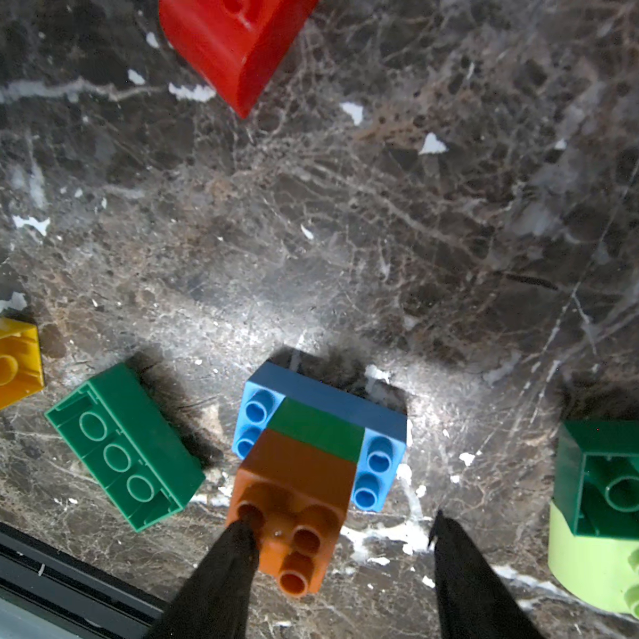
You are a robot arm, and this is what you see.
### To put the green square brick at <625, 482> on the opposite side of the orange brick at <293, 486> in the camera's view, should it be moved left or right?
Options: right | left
left

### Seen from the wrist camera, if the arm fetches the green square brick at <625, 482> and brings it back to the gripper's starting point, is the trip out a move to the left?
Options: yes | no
no

